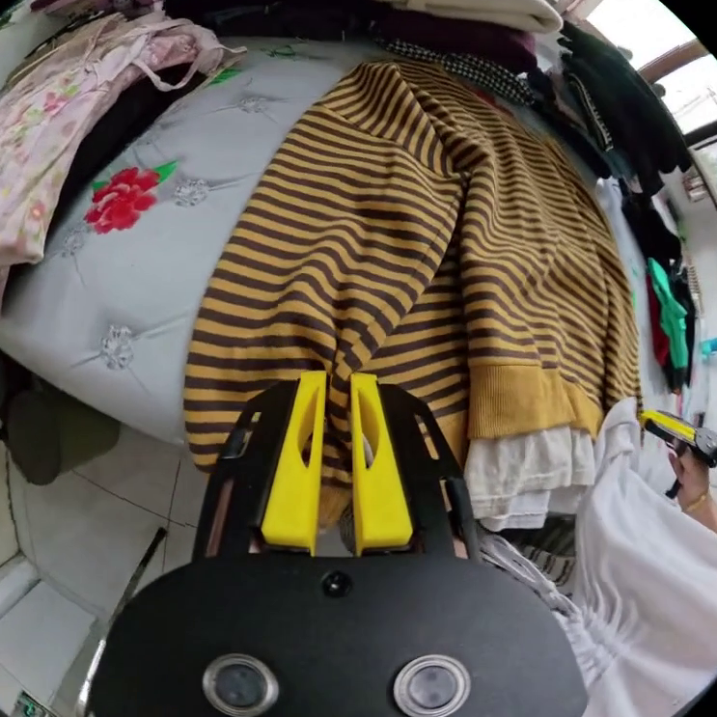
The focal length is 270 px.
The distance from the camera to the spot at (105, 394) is 5.9 inches.
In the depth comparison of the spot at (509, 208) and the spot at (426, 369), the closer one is the spot at (426, 369).
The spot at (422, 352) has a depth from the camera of 8.1 inches.
